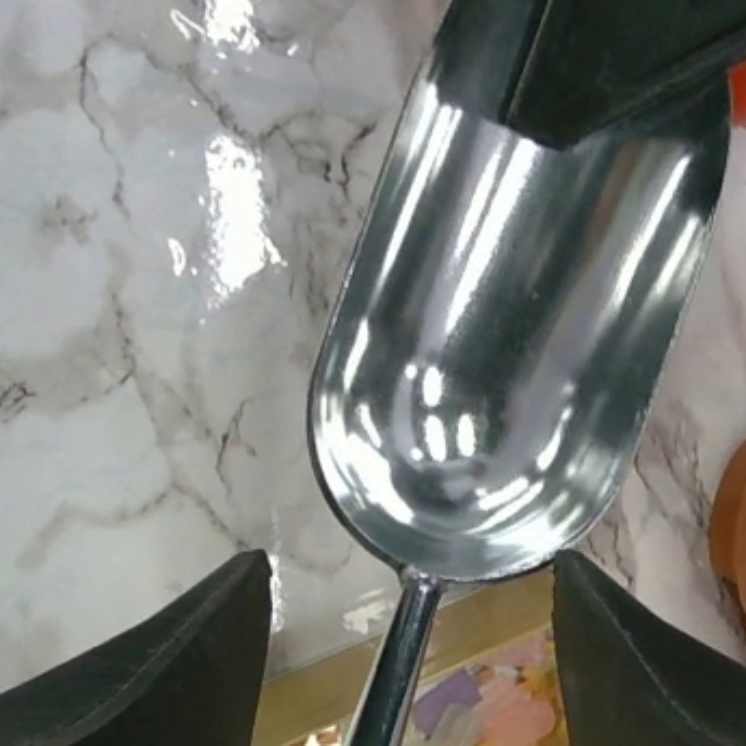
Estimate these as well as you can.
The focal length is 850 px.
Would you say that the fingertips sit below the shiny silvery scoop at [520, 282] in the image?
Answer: yes
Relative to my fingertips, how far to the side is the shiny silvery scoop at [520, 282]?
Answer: right by 2.0 centimeters
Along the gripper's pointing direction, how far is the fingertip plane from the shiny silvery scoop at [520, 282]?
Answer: 3.9 centimeters
